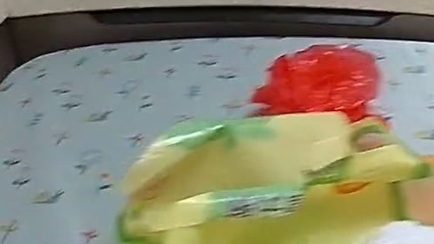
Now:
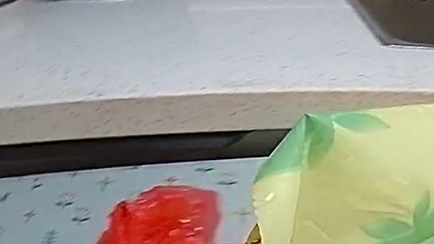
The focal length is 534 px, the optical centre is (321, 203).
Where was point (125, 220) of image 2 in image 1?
[286, 72]
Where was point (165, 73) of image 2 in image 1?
out of view
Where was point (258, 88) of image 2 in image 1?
out of view
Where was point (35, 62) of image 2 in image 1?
out of view
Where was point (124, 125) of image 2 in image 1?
out of view
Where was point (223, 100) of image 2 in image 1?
out of view
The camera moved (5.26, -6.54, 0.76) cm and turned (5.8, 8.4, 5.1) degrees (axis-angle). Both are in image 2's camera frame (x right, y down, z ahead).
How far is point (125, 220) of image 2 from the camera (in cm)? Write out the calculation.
Same point in image 1: (286, 72)
Lens distortion: too large to triangulate
Depth: about 35.2 cm
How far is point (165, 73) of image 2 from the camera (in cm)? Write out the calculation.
Same point in image 1: out of view, so can't triangulate
Depth: about 48.6 cm
